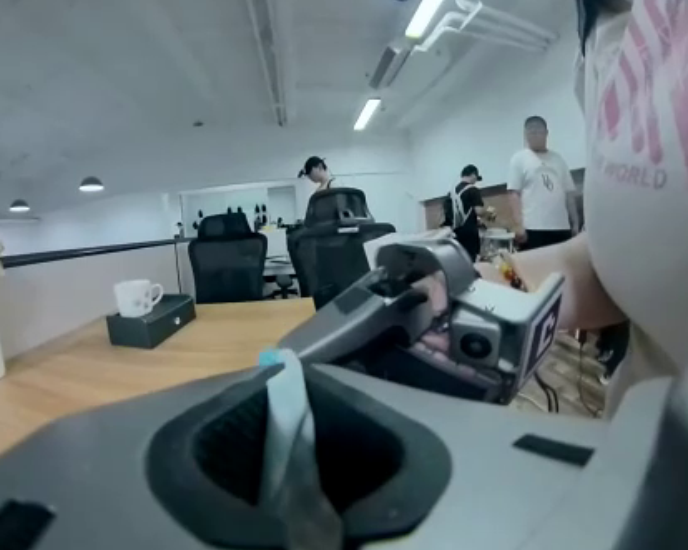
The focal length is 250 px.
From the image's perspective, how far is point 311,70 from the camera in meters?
3.069

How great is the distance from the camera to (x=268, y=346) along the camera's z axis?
0.551 metres

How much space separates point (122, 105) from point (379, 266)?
5.016 meters

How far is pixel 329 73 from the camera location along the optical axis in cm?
321.8

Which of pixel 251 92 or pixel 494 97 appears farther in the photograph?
pixel 251 92

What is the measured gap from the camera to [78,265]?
54.2cm

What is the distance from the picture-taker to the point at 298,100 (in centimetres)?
387.0

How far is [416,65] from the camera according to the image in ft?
7.940

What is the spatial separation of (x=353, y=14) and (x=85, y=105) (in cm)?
426.5

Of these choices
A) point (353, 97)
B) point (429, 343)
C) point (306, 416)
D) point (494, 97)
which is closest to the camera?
point (306, 416)

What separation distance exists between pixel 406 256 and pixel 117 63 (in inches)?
162.22

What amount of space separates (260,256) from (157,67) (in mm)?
3291

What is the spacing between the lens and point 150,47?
1.666 m

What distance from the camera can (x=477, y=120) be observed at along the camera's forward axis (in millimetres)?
3406

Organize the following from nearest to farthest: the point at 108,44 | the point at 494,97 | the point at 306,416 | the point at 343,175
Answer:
the point at 306,416, the point at 108,44, the point at 494,97, the point at 343,175

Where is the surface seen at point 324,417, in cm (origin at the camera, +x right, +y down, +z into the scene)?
(-0.6, 5.7, 9.4)

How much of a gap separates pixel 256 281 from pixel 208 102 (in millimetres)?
3890

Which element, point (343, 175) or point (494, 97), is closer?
point (494, 97)

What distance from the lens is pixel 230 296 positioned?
4.625ft

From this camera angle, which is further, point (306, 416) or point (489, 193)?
point (489, 193)

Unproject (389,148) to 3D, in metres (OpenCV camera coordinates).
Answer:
(1.090, -2.727, 5.155)

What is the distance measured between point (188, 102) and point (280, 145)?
6.547 ft

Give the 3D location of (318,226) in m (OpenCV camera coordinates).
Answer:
(-0.110, -0.214, 1.095)
